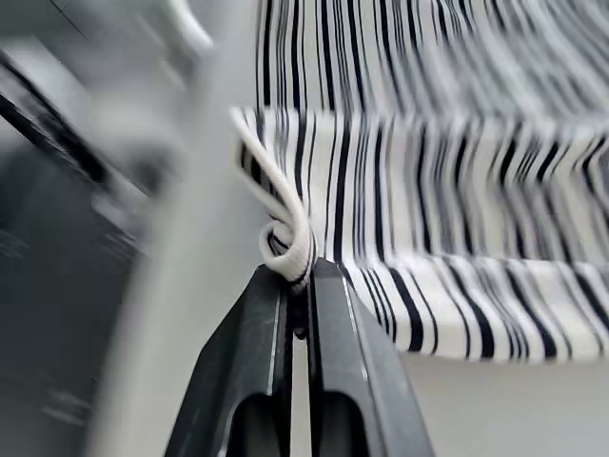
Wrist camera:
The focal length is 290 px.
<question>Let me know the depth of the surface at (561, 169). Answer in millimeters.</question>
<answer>roughly 153 millimeters</answer>
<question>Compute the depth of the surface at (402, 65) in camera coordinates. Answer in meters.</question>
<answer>roughly 0.178 meters</answer>
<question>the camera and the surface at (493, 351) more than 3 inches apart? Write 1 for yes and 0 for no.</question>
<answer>1</answer>
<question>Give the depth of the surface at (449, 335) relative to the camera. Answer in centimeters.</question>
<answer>roughly 11.8 centimeters</answer>
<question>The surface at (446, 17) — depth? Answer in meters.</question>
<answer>roughly 0.191 meters</answer>
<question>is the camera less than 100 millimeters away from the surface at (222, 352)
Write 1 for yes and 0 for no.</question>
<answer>1</answer>
